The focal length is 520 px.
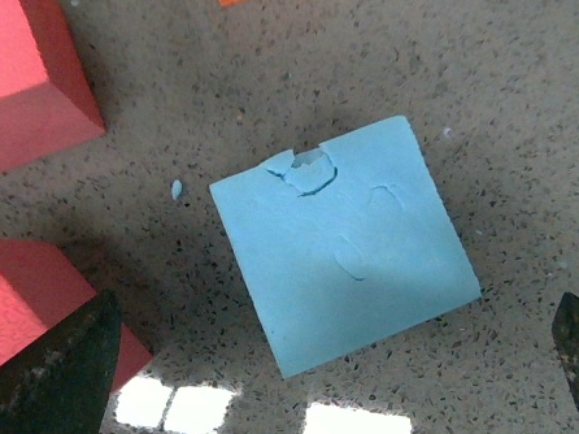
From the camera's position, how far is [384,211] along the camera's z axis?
0.478ft

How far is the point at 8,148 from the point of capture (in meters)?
0.18

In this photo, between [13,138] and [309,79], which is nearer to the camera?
[13,138]

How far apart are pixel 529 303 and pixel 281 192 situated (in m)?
0.12

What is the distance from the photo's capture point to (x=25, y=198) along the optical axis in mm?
196

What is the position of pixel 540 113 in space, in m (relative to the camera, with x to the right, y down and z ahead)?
(0.106, -0.044, 0.219)

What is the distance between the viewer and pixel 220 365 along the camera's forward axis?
0.639ft

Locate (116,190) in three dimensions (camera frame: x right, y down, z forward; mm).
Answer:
(-67, -10, 200)

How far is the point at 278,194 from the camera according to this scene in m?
0.14

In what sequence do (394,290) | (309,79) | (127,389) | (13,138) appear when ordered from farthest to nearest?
(309,79), (127,389), (13,138), (394,290)

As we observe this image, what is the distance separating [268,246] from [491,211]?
0.11 m

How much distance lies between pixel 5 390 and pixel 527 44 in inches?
9.08

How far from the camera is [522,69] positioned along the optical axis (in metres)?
0.22

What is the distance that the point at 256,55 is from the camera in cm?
21.3

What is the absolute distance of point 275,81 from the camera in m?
0.21

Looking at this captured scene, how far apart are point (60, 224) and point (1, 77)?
0.225ft

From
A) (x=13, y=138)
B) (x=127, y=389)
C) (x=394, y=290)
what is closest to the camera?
(x=394, y=290)

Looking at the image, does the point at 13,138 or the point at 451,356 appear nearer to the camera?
the point at 13,138

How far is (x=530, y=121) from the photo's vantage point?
0.22m

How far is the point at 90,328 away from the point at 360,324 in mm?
78

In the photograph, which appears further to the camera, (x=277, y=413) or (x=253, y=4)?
(x=253, y=4)

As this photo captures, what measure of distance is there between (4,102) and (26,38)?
0.75 inches

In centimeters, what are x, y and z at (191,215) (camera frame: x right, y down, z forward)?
(-3.8, -0.1, 20.0)
